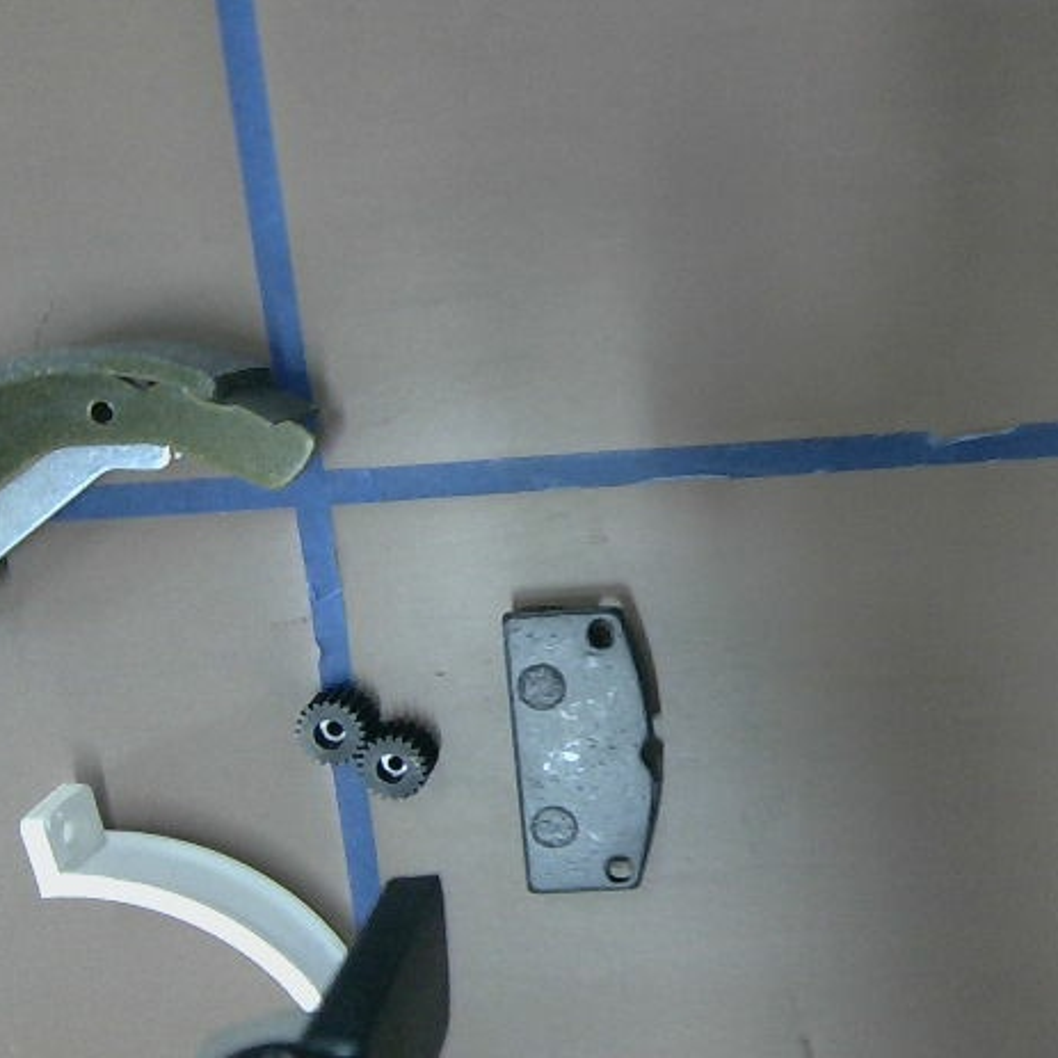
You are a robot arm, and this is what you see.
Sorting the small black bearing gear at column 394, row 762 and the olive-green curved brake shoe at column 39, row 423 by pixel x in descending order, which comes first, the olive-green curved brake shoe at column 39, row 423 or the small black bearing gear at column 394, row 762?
the small black bearing gear
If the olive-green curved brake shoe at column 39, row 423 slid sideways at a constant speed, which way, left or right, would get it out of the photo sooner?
left
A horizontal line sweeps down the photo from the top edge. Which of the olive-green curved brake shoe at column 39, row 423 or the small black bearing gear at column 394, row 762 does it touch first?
the olive-green curved brake shoe
